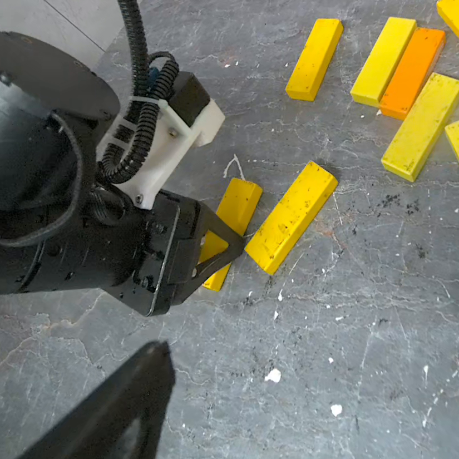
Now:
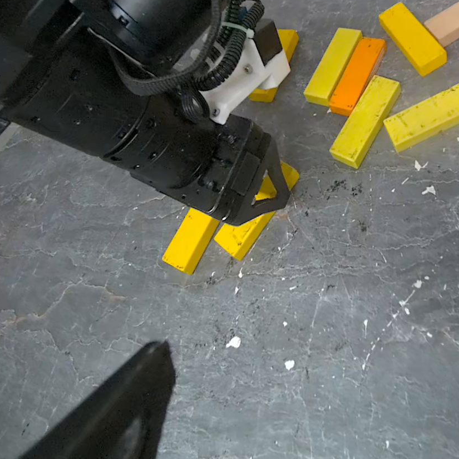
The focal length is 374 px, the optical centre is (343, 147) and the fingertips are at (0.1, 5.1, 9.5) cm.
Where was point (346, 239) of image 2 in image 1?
[401, 265]
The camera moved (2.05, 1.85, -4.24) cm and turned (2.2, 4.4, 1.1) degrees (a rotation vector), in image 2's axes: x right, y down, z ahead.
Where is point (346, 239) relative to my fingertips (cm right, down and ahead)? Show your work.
Match in image 1: (401, 265)
Lens distortion: small
With the camera's turn undone = (401, 265) rotated by (-2.2, -4.4, -1.1) degrees = (375, 279)
Shift in y = 279 - 239 = 40 px
Pixels from centre = 279 - 147 = 132 px
Depth = (focal length × move down - pixels from centre × move ahead) / shift = (374 × 1.85 - 132 × (-4.24)) / 40 = (691.9 - (-559.68)) / 40 = 1251.58 / 40 = 31.3 cm
Right of the camera ≈ 0.3 cm
Down from the camera ≈ 7.1 cm
Offset = (right, down, depth) - fingertips = (0.3, 7.1, 31.3) - (0.1, 5.1, 9.5) = (0.2, 2.0, 21.8) cm
Would closing now pinch that exact spot? no
